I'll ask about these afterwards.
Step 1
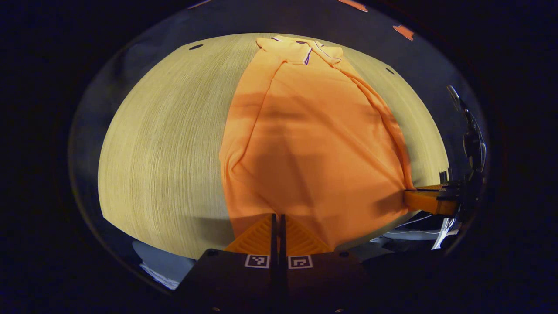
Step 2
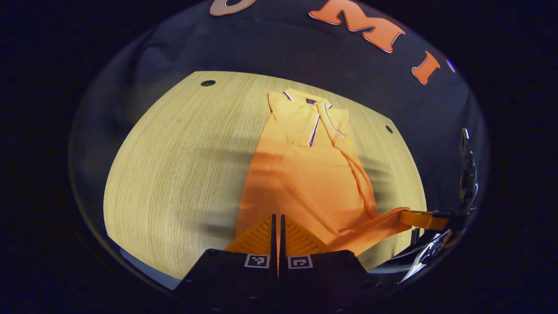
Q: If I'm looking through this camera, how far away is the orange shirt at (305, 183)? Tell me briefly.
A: Approximately 10 inches.
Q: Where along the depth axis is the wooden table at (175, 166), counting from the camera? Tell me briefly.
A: That's 8 inches.
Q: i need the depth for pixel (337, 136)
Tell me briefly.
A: 14 inches.
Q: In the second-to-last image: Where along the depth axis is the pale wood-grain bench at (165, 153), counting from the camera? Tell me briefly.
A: It's about 6 inches away.
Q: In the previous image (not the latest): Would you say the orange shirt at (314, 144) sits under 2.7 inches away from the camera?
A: no
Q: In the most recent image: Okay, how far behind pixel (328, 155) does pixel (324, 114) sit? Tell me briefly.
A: 4 inches.
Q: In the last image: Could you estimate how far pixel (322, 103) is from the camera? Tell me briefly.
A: Around 17 inches.
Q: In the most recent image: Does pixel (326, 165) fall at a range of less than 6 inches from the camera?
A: no
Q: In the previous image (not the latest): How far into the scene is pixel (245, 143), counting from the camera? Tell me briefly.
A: About 6 inches from the camera.
